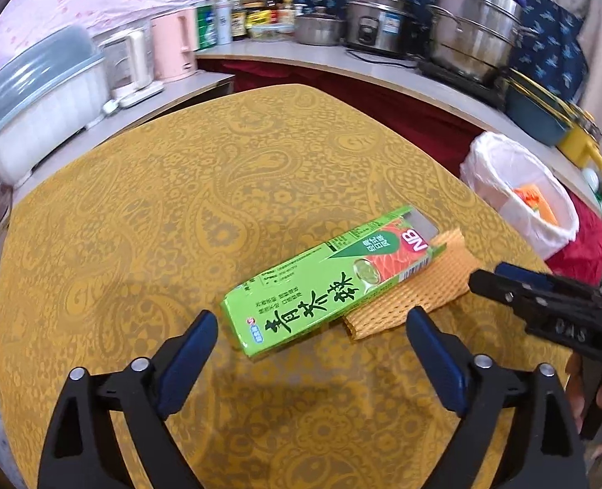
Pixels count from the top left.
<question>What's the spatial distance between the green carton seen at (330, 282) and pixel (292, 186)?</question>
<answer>0.135 meters.</answer>
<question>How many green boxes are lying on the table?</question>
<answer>There is one green box lying on the table.</answer>
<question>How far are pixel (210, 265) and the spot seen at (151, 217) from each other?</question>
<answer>0.098 meters.</answer>
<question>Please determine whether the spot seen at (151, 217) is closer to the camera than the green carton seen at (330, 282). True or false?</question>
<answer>False.</answer>
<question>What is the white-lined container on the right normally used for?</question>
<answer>It is normally used for holding trash.</answer>
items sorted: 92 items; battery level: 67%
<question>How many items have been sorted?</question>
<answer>92 items have been sorted.</answer>
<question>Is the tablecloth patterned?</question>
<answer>Yes, the tablecloth has a pattern on it.</answer>
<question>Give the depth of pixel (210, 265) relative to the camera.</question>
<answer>0.209 meters.</answer>
